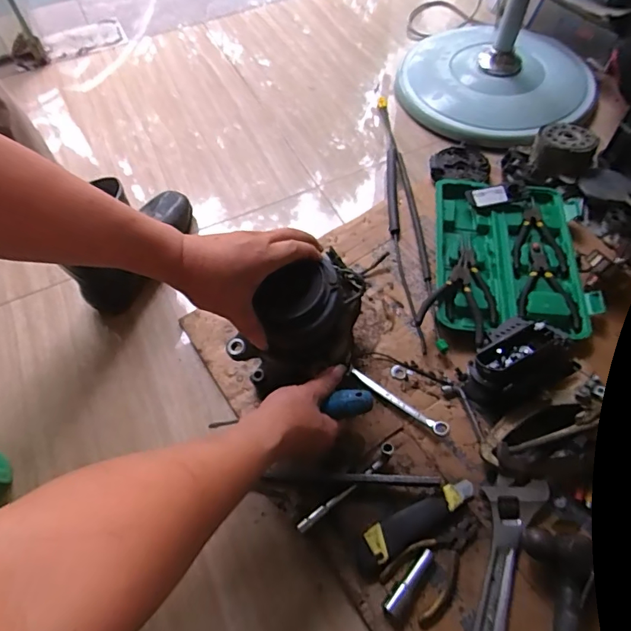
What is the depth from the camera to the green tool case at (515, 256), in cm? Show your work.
Opposite edges: (436, 309), (605, 308)
True size across the line of sight ≈ 26.2 cm
Size in pixels = √((605 - 436)² + (309 - 308)²) = 169 px
Focal length ≈ 470 px
Depth = focal length · true size / size in pixels = 470 · 26.2 / 169 = 72.9 cm
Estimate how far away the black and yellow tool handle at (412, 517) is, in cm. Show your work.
Opposite edges: (369, 551), (472, 484)
True size across the line of sight ≈ 14.4 cm
Size in pixels = √((472 - 369)² + (551 - 484)²) = 123 px
Depth = focal length · true size / size in pixels = 470 · 14.4 / 123 = 55.0 cm
